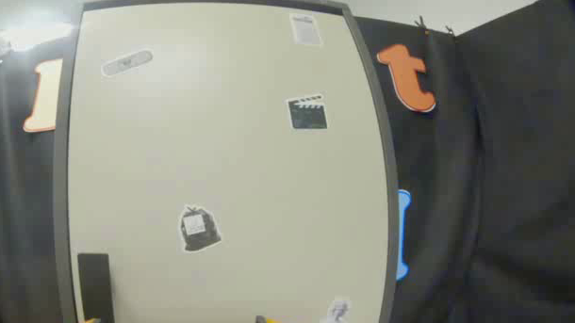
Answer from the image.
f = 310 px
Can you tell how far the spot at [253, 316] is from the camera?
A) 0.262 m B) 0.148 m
A)
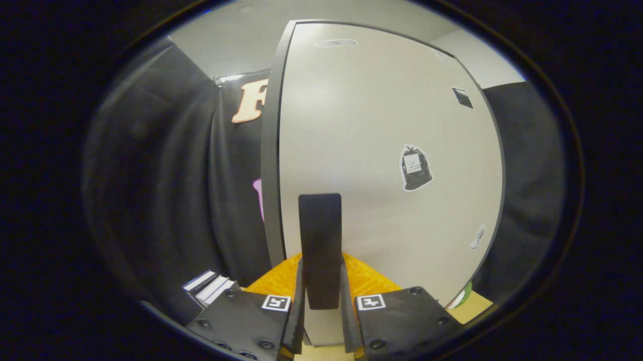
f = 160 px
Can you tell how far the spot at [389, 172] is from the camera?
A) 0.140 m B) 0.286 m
A)
